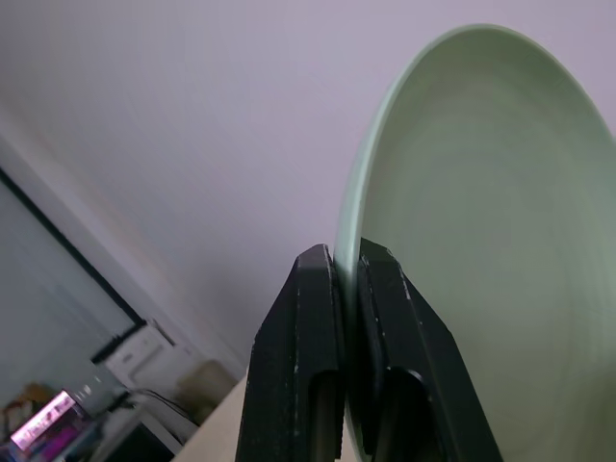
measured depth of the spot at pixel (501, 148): 15.8cm
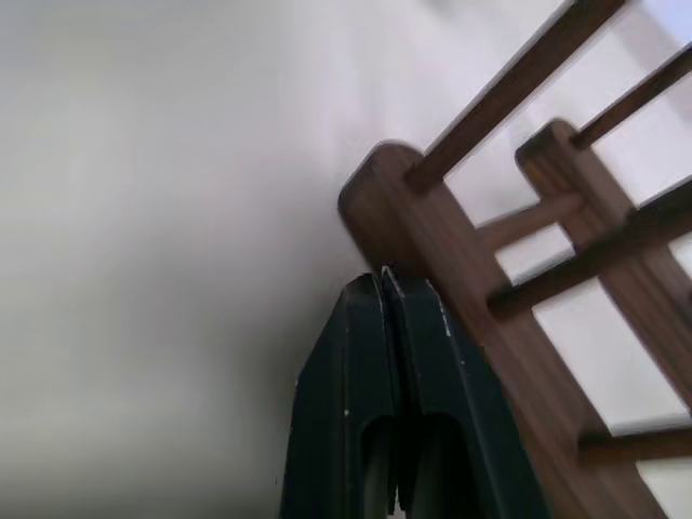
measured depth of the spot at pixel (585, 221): 17.5cm
